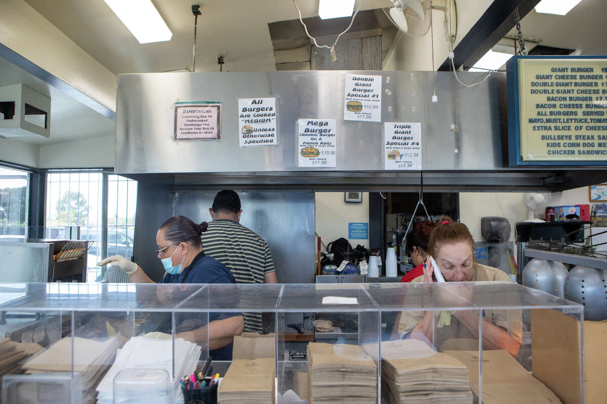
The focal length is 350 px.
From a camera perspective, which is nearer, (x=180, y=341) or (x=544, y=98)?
(x=180, y=341)

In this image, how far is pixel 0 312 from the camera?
41.8 inches

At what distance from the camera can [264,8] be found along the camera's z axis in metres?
2.40

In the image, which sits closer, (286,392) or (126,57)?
(286,392)

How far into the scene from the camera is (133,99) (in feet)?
6.12

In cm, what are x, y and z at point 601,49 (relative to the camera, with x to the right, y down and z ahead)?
(259, -133, 306)

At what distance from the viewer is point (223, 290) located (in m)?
1.27

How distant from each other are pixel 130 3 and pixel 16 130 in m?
2.15

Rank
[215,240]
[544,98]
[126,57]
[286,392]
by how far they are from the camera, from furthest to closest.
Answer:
[126,57] → [215,240] → [544,98] → [286,392]

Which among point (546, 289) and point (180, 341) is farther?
point (546, 289)

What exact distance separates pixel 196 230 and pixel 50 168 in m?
5.02

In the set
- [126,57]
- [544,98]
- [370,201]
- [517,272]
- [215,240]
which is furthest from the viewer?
[370,201]

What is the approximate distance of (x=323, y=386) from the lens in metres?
0.94

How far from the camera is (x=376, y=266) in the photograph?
3686 mm

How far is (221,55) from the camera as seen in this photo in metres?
3.08

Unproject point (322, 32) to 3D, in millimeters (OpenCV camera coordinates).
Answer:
(144, -1284, 2662)

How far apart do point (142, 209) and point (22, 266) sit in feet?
3.10

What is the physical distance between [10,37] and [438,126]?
247 cm

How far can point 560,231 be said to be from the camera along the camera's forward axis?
13.5 ft

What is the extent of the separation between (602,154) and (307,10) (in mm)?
1946

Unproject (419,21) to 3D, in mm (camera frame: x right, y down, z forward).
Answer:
(560, -872, 1695)

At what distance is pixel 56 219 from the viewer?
5664mm

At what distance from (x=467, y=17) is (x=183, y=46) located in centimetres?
211
